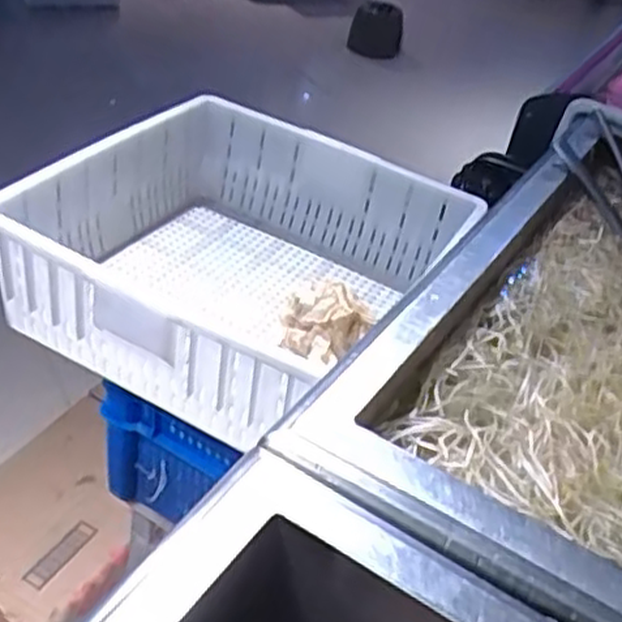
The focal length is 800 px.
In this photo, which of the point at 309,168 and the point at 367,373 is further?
the point at 309,168

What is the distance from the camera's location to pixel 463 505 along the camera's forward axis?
588 mm

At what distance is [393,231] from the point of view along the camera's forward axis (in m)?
1.19

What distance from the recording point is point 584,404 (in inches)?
29.79

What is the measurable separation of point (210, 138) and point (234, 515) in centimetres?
73.9

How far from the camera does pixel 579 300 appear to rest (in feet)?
2.97

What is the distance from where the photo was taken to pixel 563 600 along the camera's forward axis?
54.7 cm

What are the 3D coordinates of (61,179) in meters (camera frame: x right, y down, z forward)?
(-0.316, -0.167, 1.010)

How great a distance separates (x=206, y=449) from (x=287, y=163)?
1.473ft

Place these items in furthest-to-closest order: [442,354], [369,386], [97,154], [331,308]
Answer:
[97,154] > [331,308] > [442,354] > [369,386]

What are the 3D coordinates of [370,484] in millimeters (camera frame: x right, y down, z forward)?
(44, 129, 604)

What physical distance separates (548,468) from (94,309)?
0.48 meters

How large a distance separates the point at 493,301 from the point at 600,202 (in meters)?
0.27

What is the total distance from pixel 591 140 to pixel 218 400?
66.7cm

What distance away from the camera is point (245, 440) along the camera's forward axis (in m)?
0.86

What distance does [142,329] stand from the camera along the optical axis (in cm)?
82.8

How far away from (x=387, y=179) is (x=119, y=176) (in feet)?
1.25

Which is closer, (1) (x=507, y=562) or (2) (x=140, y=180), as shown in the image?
(1) (x=507, y=562)

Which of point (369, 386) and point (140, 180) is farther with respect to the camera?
point (140, 180)

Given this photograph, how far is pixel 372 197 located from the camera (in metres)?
1.18

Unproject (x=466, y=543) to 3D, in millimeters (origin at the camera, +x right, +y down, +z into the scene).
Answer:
(109, 164, 576)

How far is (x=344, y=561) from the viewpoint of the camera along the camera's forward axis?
0.55 metres

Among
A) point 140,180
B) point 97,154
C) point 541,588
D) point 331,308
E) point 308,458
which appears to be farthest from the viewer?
point 140,180
